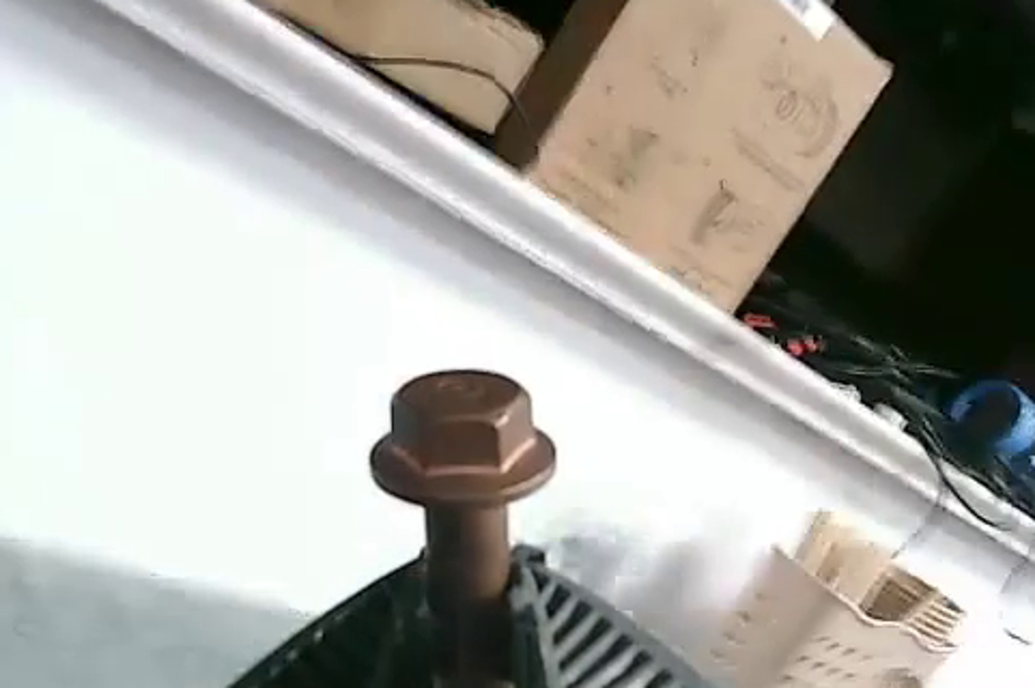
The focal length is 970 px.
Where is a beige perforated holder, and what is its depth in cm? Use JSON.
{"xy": [835, 637], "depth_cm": 56.4}
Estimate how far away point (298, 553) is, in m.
0.520
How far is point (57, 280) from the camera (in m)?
0.412
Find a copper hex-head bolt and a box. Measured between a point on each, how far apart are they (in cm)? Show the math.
Copper hex-head bolt: at (463, 450), depth ≈ 10.5 cm
Box: at (698, 95), depth ≈ 53.0 cm
Offset in the image plane ≈ 22.0 cm
Depth offset = 53.0 - 10.5 = 42.5 cm
Distance = √(offset in the image plane² + depth offset²) = √(22.0² + 42.5²) = 47.9 cm
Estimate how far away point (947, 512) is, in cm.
72.3
